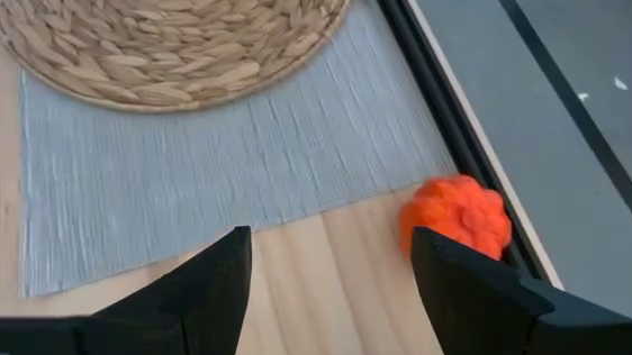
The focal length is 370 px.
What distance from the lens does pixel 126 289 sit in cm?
27.2

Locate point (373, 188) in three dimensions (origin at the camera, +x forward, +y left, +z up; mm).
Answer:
(317, -49, -9)

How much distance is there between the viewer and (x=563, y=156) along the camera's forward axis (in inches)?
51.42

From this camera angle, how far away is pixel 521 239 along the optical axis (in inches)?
11.75

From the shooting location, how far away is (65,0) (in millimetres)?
347

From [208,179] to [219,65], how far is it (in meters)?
0.108

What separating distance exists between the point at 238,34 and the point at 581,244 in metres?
1.306

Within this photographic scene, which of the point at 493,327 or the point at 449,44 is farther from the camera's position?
the point at 449,44

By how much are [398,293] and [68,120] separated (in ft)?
1.051

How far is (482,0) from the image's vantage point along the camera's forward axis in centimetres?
154.3

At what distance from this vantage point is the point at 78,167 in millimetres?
301

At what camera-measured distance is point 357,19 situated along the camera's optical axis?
379 millimetres

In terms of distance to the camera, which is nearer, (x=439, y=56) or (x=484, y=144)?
(x=484, y=144)

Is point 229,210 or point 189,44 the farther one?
point 189,44

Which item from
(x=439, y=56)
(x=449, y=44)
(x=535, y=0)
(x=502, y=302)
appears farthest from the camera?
(x=535, y=0)

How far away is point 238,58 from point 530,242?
29.5cm

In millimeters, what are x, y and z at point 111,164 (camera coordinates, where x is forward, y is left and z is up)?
(305, 175, 11)

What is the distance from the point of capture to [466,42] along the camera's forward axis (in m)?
1.458

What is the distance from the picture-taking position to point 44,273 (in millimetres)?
270

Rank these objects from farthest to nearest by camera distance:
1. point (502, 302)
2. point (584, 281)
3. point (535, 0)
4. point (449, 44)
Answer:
point (535, 0) > point (449, 44) > point (584, 281) > point (502, 302)

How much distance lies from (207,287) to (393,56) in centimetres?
34.5

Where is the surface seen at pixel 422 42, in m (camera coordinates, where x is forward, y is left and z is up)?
(0.355, -0.102, 0.131)

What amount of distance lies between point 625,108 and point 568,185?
0.437m
